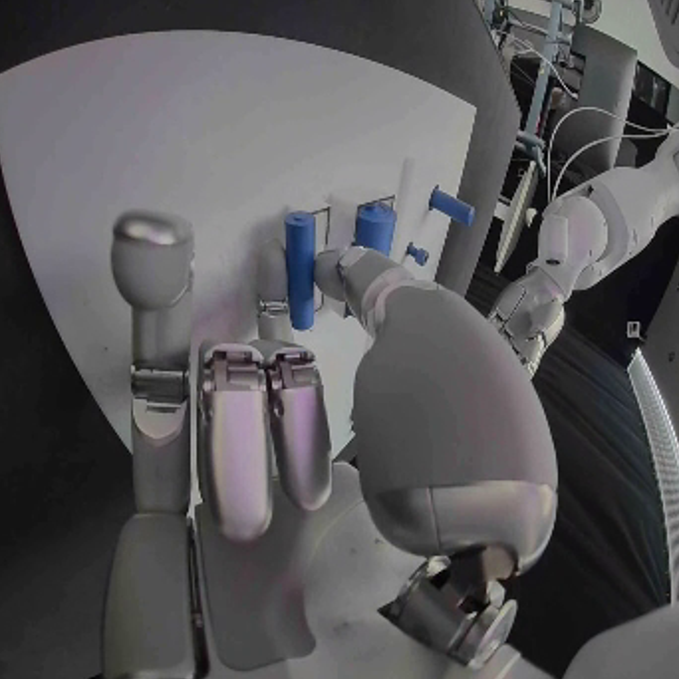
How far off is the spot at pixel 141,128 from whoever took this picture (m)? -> About 0.062 meters from the camera.
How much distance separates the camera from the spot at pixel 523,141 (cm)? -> Depth: 98.1 centimeters.
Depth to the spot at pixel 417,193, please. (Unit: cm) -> It's roughly 22.0 centimeters from the lens.
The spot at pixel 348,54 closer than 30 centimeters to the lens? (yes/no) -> Yes.
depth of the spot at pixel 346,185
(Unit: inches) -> The camera is 5.9 inches from the spot at pixel 346,185.
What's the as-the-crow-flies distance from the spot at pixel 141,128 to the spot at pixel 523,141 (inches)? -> That's roughly 59.3 inches.
